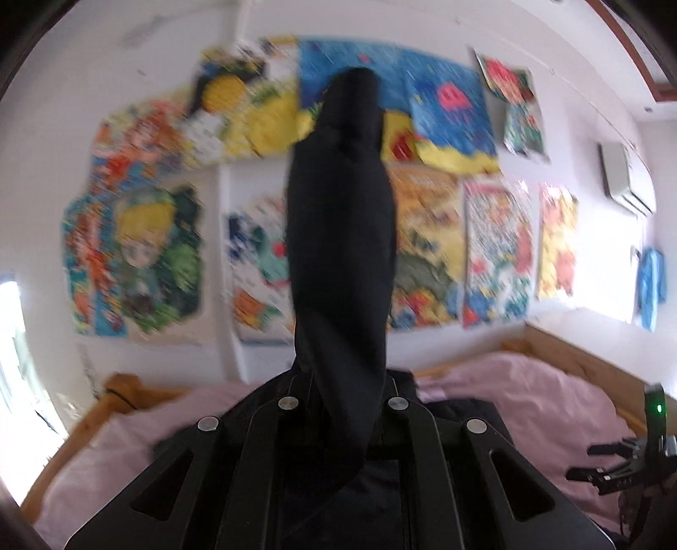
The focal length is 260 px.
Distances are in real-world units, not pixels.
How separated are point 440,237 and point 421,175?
136 millimetres

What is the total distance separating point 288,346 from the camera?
50.4 centimetres

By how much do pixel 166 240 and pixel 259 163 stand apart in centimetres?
24.3

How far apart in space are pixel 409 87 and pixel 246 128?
0.311m

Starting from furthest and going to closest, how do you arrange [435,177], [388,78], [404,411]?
[435,177] → [388,78] → [404,411]

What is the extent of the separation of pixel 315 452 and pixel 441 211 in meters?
0.533

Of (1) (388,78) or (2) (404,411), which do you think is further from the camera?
(1) (388,78)

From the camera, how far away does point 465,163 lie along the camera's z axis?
42.7 centimetres

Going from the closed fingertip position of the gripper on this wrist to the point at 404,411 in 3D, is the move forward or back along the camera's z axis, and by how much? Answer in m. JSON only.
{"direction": "back", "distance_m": 0.060}

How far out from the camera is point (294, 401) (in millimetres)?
75

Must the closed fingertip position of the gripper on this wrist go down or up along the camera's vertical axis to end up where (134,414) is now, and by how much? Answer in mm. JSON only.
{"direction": "down", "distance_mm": 200}

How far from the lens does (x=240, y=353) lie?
0.494m

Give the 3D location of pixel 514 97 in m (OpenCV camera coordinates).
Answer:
(0.410, -0.441, 0.393)

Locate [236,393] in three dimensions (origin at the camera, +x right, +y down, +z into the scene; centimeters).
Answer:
(-18.3, 19.2, 40.2)

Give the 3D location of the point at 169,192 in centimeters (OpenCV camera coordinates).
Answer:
(-34.7, -18.3, 42.0)

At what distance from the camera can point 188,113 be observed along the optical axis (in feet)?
1.228

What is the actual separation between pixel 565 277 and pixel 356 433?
2.946 ft

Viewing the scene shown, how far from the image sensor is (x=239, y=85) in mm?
373

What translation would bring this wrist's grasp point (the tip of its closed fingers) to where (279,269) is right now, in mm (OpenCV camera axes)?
(-114, -60, 348)

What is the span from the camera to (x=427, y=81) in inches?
14.31

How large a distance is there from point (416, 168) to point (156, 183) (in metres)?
0.538

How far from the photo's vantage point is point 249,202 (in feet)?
1.478

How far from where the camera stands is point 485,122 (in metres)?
0.392

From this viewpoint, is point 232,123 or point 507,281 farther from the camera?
point 507,281

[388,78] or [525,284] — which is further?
[525,284]

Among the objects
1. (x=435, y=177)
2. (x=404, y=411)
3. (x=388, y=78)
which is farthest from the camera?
(x=435, y=177)

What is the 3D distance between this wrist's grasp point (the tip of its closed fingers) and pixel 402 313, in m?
0.425
